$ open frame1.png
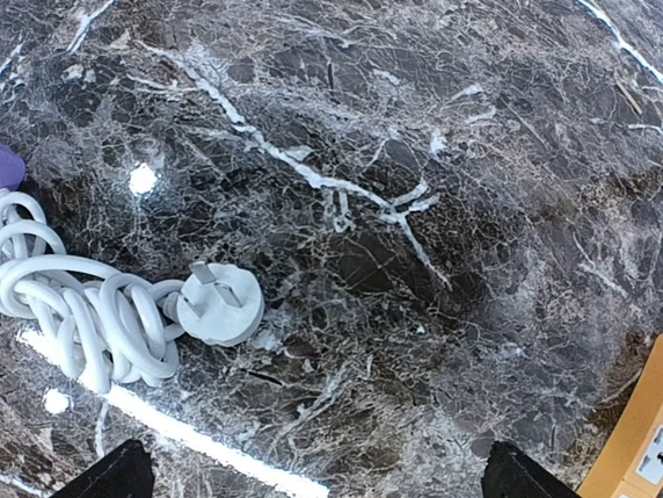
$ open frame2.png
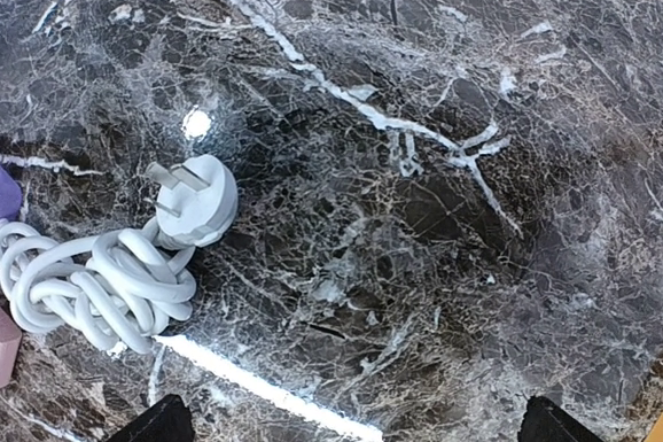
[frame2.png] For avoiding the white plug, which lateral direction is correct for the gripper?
right

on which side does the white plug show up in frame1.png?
left

